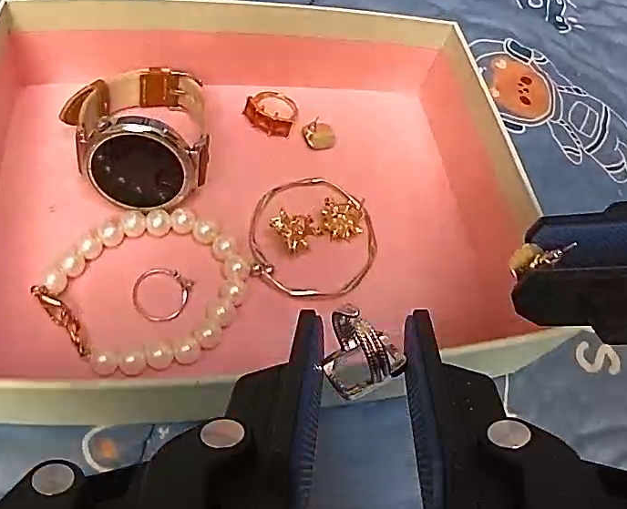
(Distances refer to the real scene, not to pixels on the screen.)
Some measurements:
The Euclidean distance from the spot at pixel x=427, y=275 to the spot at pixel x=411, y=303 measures 16 mm.
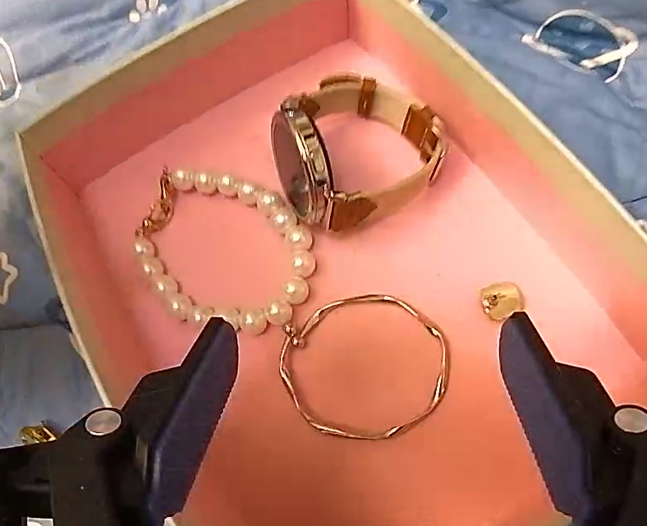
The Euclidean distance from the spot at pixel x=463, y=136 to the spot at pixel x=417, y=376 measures 91 mm.
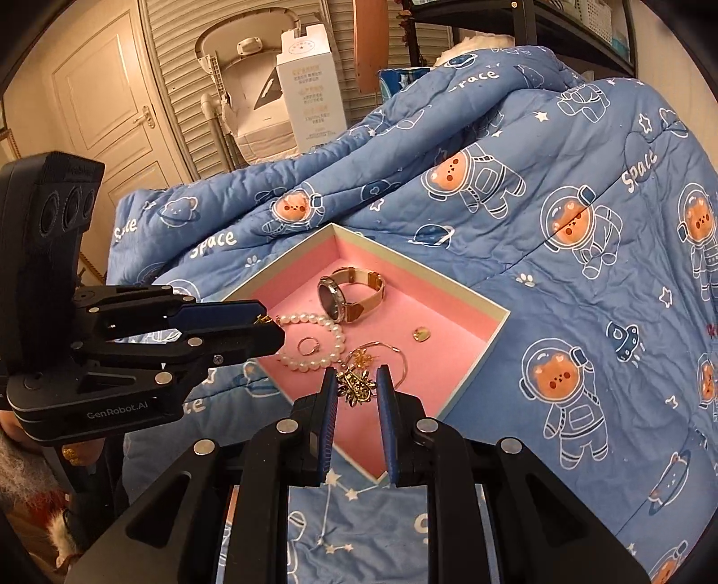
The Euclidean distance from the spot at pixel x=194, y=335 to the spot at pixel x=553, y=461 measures 241 mm.
